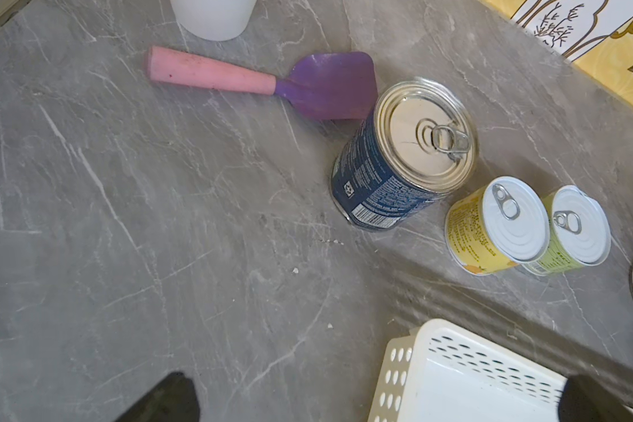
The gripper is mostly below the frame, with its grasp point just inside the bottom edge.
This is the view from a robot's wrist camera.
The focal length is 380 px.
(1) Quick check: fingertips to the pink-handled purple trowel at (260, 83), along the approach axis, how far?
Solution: ~27.7cm.
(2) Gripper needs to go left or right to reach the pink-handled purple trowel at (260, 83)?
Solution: Left.
